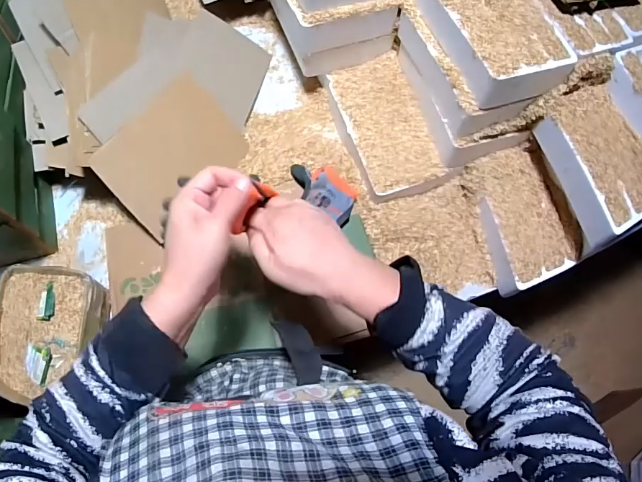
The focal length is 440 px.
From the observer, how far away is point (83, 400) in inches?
12.44

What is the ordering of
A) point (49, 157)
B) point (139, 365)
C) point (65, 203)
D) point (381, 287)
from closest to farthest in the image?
point (139, 365) → point (381, 287) → point (49, 157) → point (65, 203)

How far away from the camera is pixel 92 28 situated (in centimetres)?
62.0

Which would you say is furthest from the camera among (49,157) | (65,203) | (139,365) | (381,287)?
(65,203)

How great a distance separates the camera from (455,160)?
71.7 centimetres

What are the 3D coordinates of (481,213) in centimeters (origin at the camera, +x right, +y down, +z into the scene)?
(27.9, -3.8, 72.7)

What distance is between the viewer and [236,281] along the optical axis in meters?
0.692

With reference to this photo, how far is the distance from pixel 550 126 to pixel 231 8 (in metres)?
0.677

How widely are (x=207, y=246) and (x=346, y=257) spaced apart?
0.129 meters

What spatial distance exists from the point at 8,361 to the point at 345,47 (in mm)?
806

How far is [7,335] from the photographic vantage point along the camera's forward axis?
1.943ft

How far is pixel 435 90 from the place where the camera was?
2.186 feet

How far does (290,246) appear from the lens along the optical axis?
0.409 meters

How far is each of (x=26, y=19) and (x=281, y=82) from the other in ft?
1.740

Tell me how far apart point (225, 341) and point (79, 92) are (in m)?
0.465

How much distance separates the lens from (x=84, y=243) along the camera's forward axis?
0.716 metres

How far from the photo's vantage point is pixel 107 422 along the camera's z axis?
32.2 centimetres

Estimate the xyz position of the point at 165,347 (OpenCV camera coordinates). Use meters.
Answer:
(-0.130, 0.096, 0.361)

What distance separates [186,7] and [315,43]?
14.81 inches

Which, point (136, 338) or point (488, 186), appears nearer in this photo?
point (136, 338)

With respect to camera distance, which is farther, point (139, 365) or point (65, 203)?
point (65, 203)

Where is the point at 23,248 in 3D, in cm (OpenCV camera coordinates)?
(-50.0, 3.0, 63.3)
